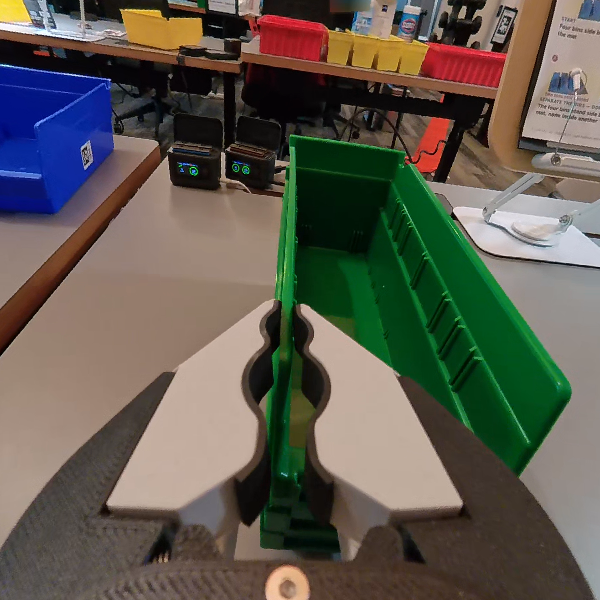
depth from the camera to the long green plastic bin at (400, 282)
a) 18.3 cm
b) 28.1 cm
b
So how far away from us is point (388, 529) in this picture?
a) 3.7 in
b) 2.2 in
b
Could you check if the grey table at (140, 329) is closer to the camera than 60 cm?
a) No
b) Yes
b
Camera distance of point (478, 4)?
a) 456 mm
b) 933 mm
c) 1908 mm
c
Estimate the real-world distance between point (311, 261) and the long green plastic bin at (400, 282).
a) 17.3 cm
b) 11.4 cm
b
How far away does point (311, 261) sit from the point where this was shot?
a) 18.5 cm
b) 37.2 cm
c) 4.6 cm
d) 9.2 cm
b
